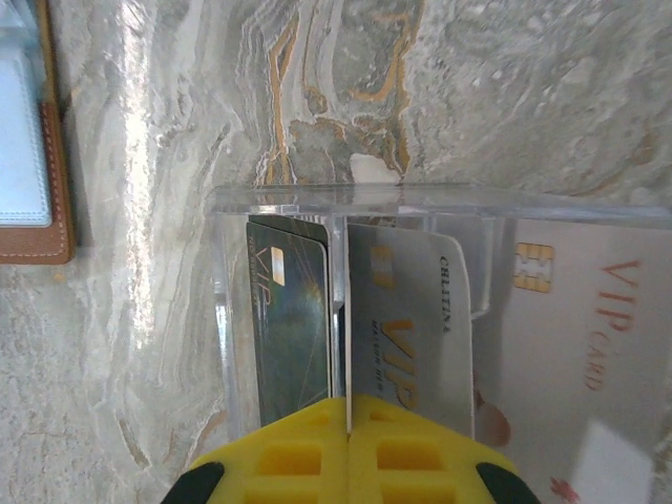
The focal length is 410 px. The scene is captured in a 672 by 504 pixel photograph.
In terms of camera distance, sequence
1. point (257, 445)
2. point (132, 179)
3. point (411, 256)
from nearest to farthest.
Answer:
1. point (257, 445)
2. point (411, 256)
3. point (132, 179)

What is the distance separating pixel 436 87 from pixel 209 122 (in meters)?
0.08

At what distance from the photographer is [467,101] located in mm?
135

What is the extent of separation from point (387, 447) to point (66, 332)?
5.99 inches

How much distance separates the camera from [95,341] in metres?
0.17

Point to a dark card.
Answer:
(289, 336)

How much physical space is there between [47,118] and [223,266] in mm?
78

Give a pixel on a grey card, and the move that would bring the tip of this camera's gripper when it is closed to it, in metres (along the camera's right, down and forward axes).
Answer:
(420, 284), offset (0.019, -0.028, 0.005)

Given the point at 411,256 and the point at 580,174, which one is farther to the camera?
the point at 580,174

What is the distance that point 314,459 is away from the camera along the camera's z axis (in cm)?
6.2

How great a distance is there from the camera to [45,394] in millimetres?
173

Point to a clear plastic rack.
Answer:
(273, 197)

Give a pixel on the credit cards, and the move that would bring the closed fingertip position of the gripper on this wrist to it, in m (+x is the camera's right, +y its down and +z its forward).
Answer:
[410, 357], offset (0.017, -0.009, 0.010)

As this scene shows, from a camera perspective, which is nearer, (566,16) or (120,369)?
(566,16)

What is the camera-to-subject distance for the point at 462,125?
0.450 feet

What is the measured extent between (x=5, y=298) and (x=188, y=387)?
3.23 inches

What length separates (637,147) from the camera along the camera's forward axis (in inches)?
5.30

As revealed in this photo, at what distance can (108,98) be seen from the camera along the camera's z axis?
0.472ft

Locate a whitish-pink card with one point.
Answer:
(588, 336)

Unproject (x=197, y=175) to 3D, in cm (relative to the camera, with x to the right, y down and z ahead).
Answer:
(-5.0, -2.8, 14.8)

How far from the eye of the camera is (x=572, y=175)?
13.8 centimetres

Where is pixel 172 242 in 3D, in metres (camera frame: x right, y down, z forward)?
(-0.062, -0.004, 0.154)
